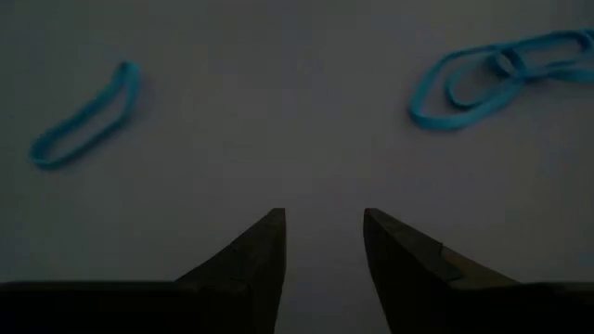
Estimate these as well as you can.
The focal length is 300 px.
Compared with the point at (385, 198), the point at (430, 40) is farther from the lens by 45 millimetres.
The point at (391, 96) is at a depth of 173 millimetres.
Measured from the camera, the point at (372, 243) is 95 millimetres away.
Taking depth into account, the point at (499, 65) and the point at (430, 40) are 44 millimetres apart.
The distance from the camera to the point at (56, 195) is 158 millimetres.
